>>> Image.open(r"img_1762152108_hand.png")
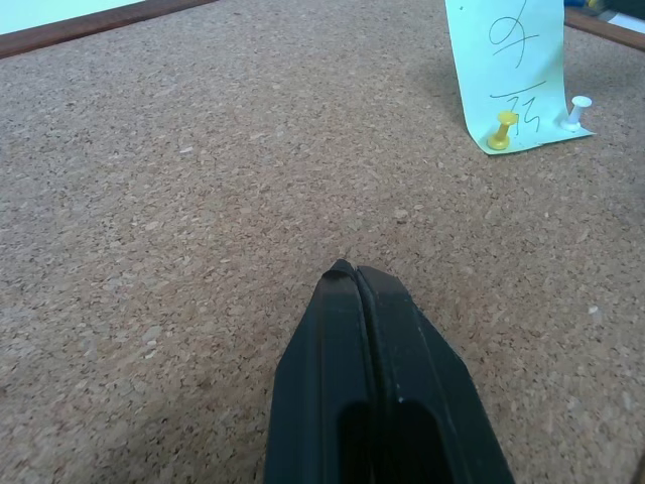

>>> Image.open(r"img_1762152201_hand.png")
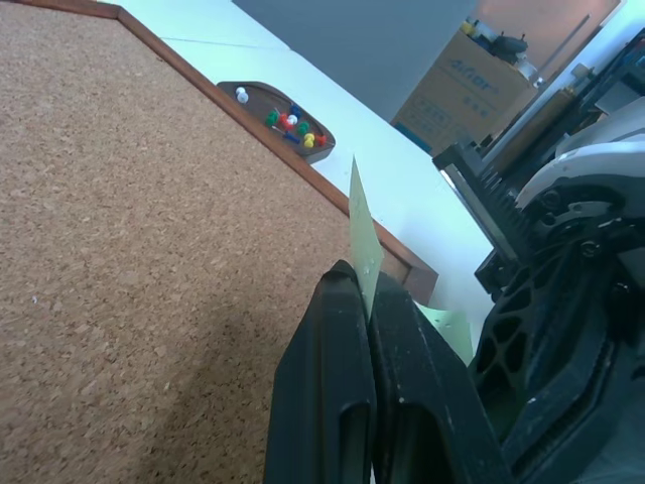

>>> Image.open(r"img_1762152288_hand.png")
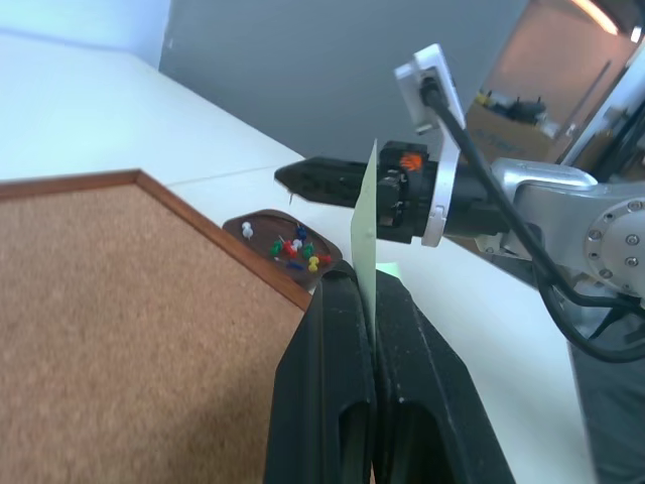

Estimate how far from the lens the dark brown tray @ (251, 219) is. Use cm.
About 35.6 cm

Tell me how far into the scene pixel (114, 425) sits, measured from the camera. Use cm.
About 15.4 cm

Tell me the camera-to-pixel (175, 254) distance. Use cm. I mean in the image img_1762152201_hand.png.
About 14.5 cm

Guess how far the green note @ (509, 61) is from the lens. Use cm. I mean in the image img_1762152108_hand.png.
About 15.2 cm

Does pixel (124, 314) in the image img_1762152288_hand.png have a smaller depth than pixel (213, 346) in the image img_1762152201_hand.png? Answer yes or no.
No

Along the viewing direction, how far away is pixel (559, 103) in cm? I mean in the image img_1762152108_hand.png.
About 16.1 cm

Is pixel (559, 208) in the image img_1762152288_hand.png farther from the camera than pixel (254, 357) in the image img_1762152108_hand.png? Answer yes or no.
Yes

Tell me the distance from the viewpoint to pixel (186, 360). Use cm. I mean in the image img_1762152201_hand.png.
About 11.8 cm

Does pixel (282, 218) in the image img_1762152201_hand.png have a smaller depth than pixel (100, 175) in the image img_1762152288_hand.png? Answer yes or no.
Yes

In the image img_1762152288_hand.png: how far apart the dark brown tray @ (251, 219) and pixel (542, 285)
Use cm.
About 23.6 cm

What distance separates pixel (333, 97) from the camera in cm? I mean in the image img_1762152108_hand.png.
About 16.4 cm

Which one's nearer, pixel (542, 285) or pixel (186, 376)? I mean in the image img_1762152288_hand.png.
Pixel (186, 376)

